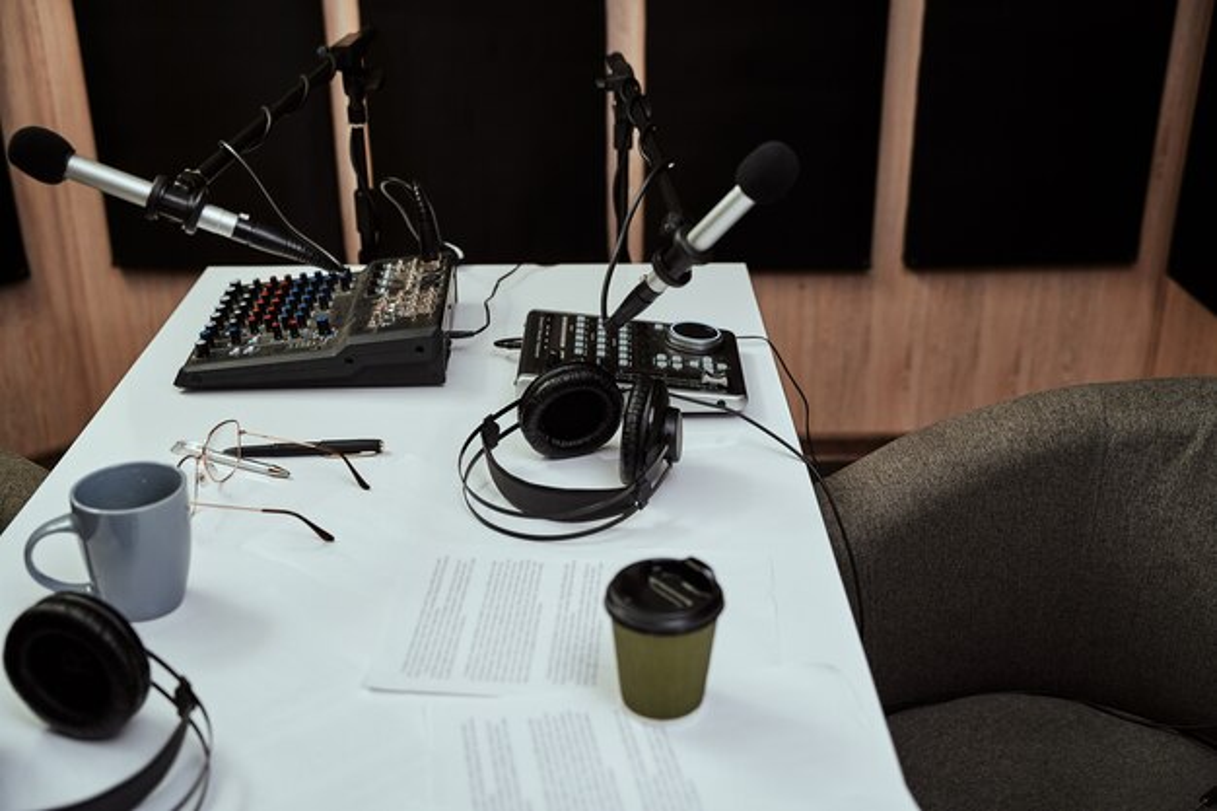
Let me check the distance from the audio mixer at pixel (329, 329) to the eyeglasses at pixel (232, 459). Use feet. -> roughly 0.6 ft
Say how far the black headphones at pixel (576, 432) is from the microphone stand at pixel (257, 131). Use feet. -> roughly 1.4 ft
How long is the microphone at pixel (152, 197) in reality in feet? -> roughly 0.9 ft
